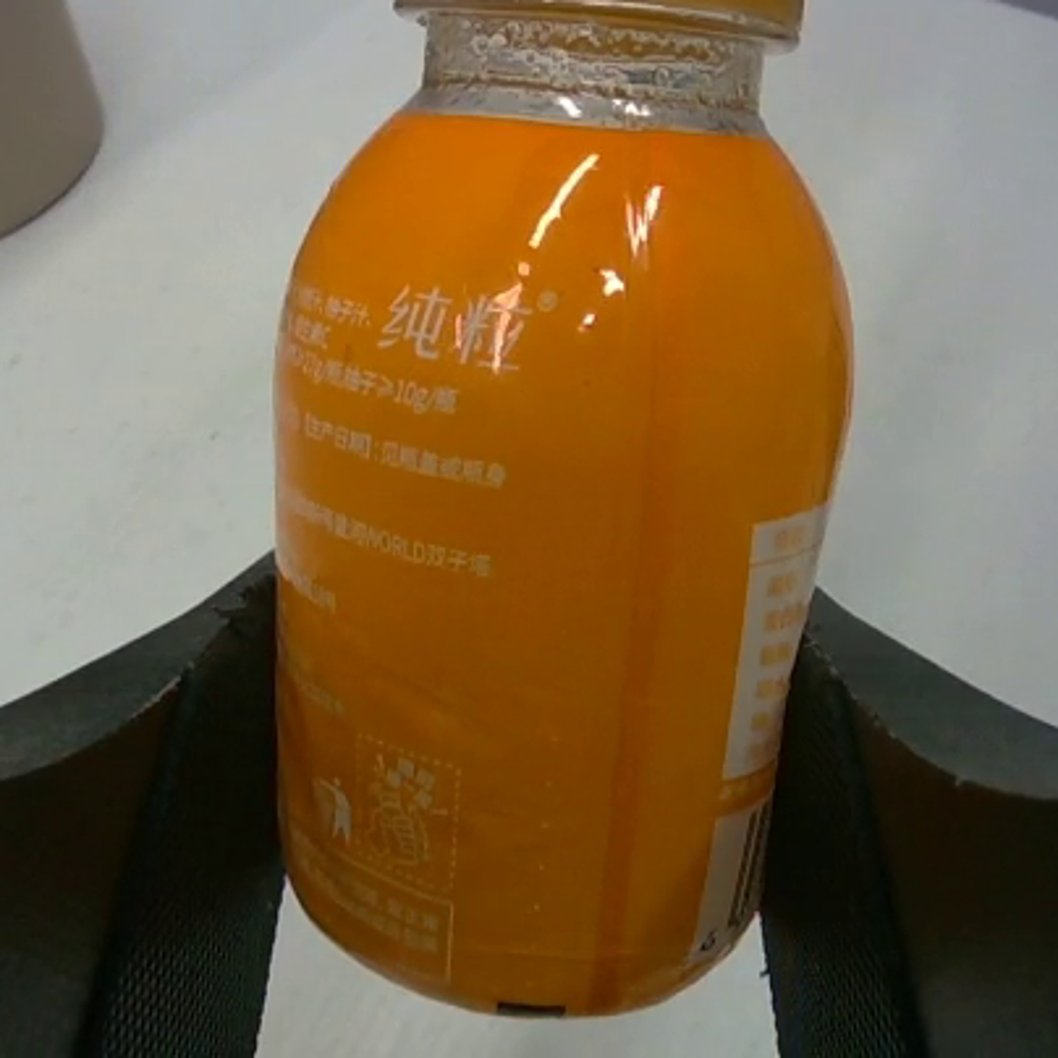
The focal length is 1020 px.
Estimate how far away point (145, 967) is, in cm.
8.8
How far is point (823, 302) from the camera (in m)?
0.094
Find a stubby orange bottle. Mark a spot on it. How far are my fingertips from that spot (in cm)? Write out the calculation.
Where the fingertips would meet: at (520, 606), depth ≈ 14.8 cm
Stubby orange bottle: at (564, 370), depth ≈ 8.3 cm
Forward = object depth − fingertip depth = 8.3 − 14.8 = -6.5 cm
Right of the fingertips ≈ 0.7 cm
Down from the fingertips ≈ -3.0 cm
Straight-line distance = √(forward² + right² + down²) = √((-6.5)² + 0.7² + (-3.0)²) = 7.2 cm
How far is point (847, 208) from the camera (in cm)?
47.2
